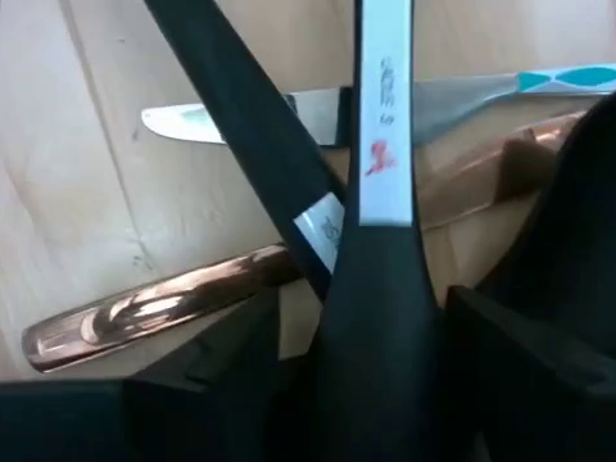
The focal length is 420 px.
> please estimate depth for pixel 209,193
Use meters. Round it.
approx. 0.12 meters
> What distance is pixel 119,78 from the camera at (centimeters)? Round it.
approx. 12 centimeters
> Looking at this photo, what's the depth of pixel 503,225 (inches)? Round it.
approx. 5 inches
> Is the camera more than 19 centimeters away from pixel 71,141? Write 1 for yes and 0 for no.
0
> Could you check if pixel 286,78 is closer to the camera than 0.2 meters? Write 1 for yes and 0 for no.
1
